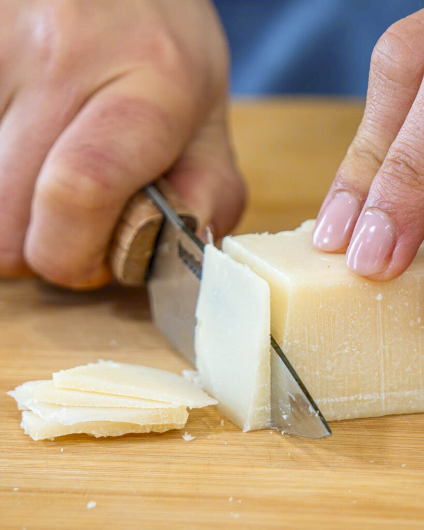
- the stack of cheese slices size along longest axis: 4.8 centimeters
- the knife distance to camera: 29.4 centimeters
